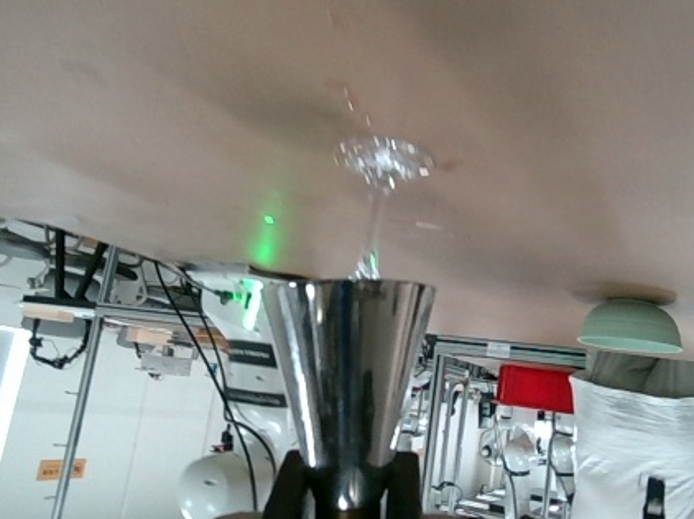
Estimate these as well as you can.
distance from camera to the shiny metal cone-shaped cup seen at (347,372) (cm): 13.2
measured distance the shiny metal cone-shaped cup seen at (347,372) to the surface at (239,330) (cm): 93.9
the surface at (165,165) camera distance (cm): 54.3
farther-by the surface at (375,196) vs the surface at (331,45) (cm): 22.7
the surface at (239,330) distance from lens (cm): 105.0
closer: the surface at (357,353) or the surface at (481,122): surface at (357,353)
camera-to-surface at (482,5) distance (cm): 25.7
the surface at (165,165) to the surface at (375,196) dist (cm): 17.7
